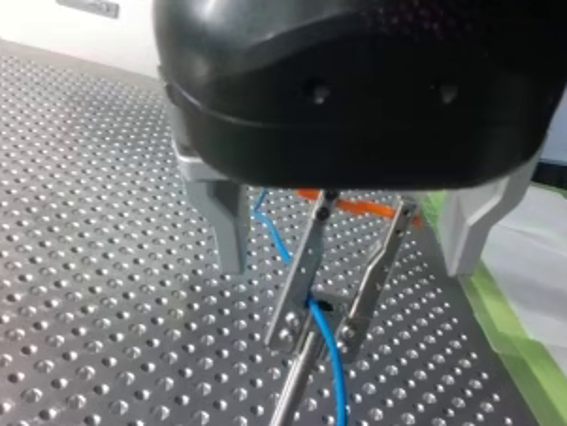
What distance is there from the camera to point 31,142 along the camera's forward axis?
1.682 feet

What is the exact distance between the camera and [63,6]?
1099 millimetres

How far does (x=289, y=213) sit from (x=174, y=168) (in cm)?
11.8

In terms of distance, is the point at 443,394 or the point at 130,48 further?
the point at 130,48

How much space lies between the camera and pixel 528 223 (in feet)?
2.315

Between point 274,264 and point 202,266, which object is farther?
point 274,264

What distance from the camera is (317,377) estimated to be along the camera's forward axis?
33.8cm

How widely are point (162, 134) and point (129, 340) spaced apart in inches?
13.04

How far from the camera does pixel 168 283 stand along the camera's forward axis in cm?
38.5

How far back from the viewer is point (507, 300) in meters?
0.494

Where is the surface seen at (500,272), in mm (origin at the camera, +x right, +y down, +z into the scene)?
(210, 57, 546)

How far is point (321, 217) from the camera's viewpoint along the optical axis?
170mm

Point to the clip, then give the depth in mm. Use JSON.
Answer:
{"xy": [315, 300], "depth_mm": 186}

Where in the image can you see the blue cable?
(336, 366)

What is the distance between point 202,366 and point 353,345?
0.517 ft

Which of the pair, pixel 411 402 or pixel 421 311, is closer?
pixel 411 402

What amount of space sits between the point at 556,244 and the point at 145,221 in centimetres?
48.9

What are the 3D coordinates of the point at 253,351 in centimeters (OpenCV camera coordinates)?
(-1.8, 8.4, 34.4)

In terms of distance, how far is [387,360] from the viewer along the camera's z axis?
371mm
